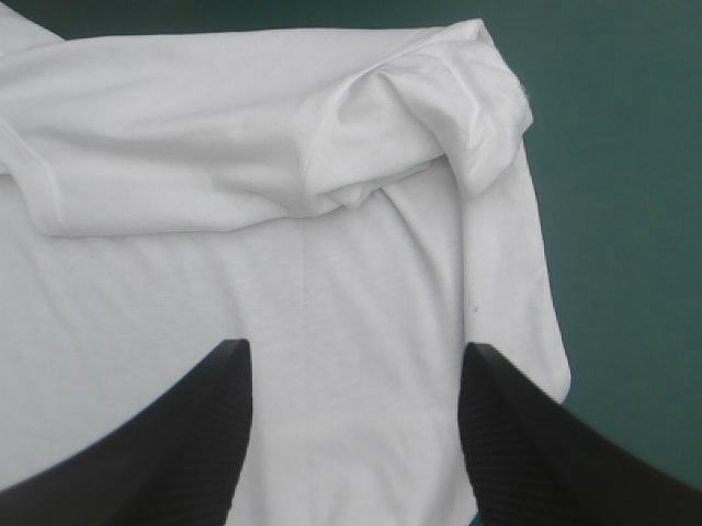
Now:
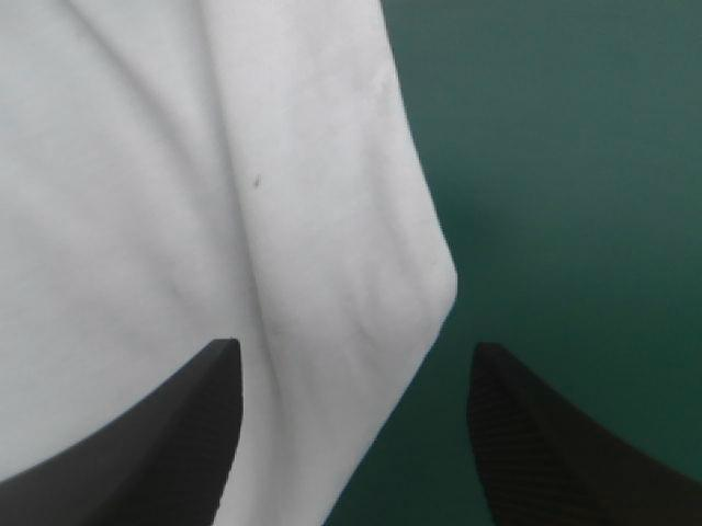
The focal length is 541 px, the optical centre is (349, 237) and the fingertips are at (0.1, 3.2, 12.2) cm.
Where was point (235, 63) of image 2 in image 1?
[474, 257]
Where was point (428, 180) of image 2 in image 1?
[559, 324]
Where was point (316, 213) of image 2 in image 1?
[501, 330]
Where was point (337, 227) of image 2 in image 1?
[510, 339]
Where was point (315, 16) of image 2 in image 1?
[512, 243]
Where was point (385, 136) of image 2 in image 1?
[539, 300]
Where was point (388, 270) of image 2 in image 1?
[535, 365]
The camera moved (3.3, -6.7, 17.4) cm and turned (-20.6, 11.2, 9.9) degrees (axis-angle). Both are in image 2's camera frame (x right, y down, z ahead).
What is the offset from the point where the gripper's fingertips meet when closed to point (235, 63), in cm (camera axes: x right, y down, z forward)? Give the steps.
Same point in image 1: (474, 257)
Lens distortion: small
With the camera's turn undone = (474, 257) rotated by (20.6, -11.2, -9.9) degrees = (354, 45)
Parallax in x = 354 - 235 = 119 px
Pixels from centre = 354 - 349 = 5 px
Depth = (focal length × move right - pixels from centre × move ahead) / parallax = (541 × 3.3 - 5 × 17.4) / 119 = (1785.3 - 87) / 119 = 1698.3 / 119 = 14.3 cm
Right of the camera = (x - centre x) × depth / focal length = (235 - 349) × 14.3 / 541 = -3.0 cm
Down from the camera = (y - centre y) × depth / focal length = (63 - 237) × 14.3 / 541 = -4.6 cm
Offset = (right, down, depth) - fingertips = (-3.0, -4.6, 14.3) - (0.1, 3.2, 12.2) = (-3.1, -7.8, 2.1) cm
Would the fingertips close on that exact spot? no
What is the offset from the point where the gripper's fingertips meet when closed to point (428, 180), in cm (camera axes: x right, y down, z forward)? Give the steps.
Same point in image 1: (559, 324)
Lens distortion: small
With the camera's turn undone = (559, 324) rotated by (20.6, -11.2, -9.9) degrees = (441, 101)
Parallax in y = 101 - 180 = -79 px
Pixels from centre = 101 - 237 = -136 px
Depth = (focal length × move down - pixels from centre × move ahead) / parallax = (541 × (-6.7) - (-136) × 17.4) / (-79) = (-3624.7 - (-2366.4)) / (-79) = -1258.3 / (-79) = 15.9 cm
Right of the camera = (x - centre x) × depth / focal length = (428 - 349) × 15.9 / 541 = 2.3 cm
Down from the camera = (y - centre y) × depth / focal length = (180 - 237) × 15.9 / 541 = -1.7 cm
Offset = (right, down, depth) - fingertips = (2.3, -1.7, 15.9) - (0.1, 3.2, 12.2) = (2.2, -4.9, 3.7) cm
Would the fingertips close on that exact spot? no
